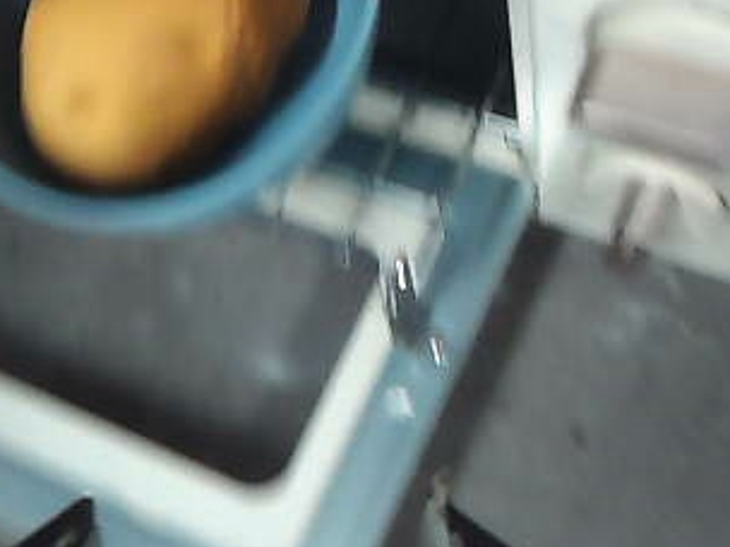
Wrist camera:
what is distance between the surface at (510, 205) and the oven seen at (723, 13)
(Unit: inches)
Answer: Approximately 5.7 in.
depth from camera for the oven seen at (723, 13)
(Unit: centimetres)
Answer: Approximately 20.0 cm.
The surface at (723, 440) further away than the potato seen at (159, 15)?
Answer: Yes.
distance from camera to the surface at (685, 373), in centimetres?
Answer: Approximately 35.5 cm.
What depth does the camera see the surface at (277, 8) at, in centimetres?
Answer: Approximately 28.0 cm.
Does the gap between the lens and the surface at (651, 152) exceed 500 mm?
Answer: No.
